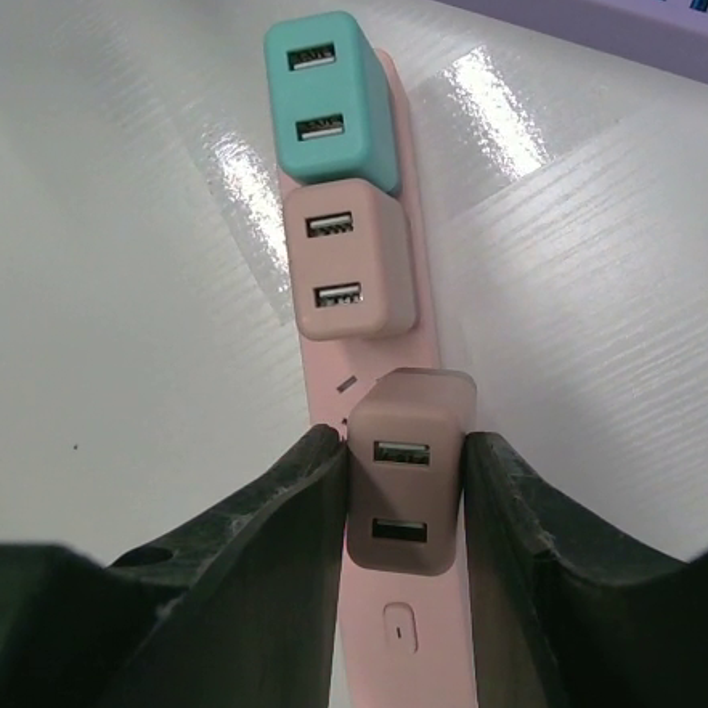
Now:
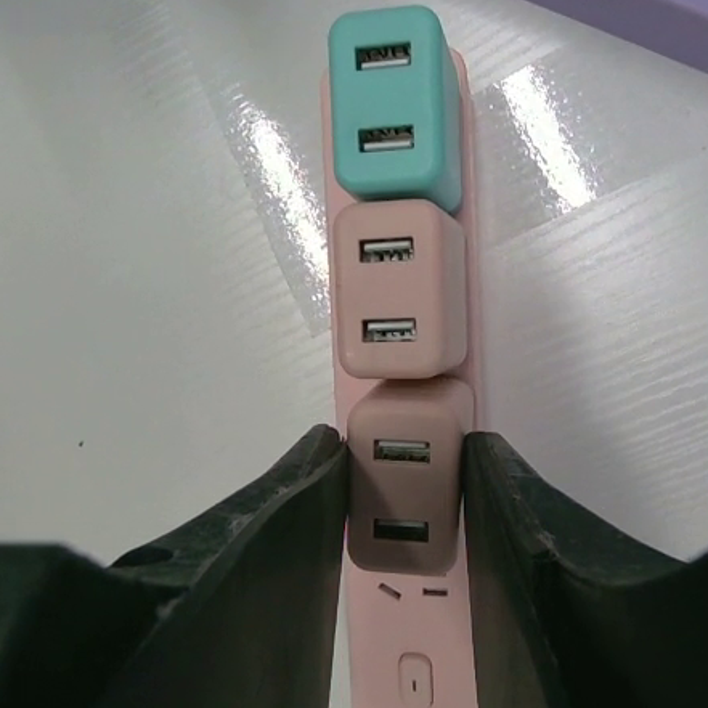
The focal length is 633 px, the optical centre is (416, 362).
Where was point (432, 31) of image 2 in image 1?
[352, 32]
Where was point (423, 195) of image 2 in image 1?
[357, 174]
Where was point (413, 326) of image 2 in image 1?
[359, 290]
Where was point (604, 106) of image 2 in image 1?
[526, 91]
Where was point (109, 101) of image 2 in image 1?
[79, 127]
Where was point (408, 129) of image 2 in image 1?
[339, 117]
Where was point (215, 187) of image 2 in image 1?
[182, 196]
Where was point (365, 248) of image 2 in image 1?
[311, 225]
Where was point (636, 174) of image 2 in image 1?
[560, 149]
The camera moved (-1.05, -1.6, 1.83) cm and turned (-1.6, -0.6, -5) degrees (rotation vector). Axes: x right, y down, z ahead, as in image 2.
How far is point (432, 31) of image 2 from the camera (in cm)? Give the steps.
In image 1: (352, 32)
Lens distortion: small
Without the rotation = (352, 32) rotated by (1.6, 0.6, 5) degrees = (388, 5)
Disparity in x = 388 − 432 = -44 px
Pixels from centre = 388 − 416 = -28 px
Depth = (focal length × move right − pixels from centre × move ahead) / disparity = (633 × (-1.05) − (-28) × 1.83) / (-44) = (-664.65 − (-51.24)) / (-44) = -613.41 / (-44) = 13.9 cm
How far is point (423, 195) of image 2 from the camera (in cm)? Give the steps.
In image 1: (357, 174)
Lens distortion: small
Without the rotation = (357, 174) rotated by (1.6, 0.6, 5) degrees = (381, 151)
Disparity in y = 151 − 195 = -44 px
Pixels from centre = 151 − 362 = -211 px
Depth = (focal length × move down − pixels from centre × move ahead) / disparity = (633 × (-1.6) − (-211) × 1.83) / (-44) = (-1012.8 − (-386.13)) / (-44) = -626.67 / (-44) = 14.2 cm
